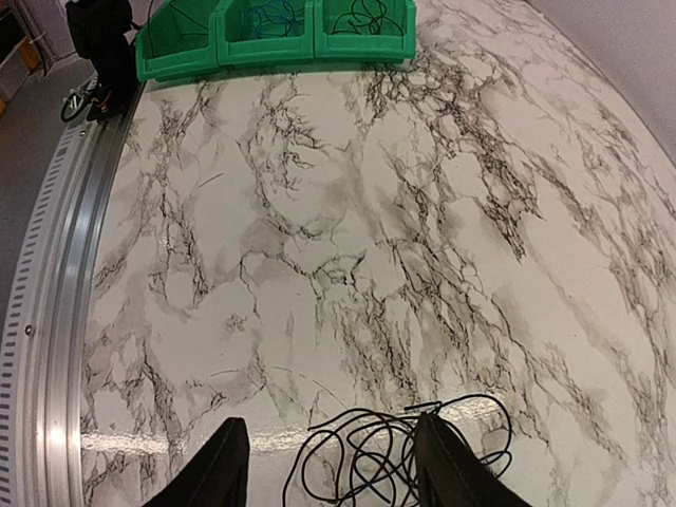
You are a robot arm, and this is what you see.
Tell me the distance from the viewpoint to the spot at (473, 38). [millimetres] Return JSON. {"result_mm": 457}
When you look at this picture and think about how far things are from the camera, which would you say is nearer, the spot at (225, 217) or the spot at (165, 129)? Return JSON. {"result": "spot at (225, 217)"}
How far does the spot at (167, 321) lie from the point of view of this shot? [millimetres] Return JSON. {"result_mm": 270}
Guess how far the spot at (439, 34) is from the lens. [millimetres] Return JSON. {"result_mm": 463}
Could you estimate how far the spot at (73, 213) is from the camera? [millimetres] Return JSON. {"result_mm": 336}
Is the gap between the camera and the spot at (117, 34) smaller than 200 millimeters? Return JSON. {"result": false}
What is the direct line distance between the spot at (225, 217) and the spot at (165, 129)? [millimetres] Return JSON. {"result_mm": 167}
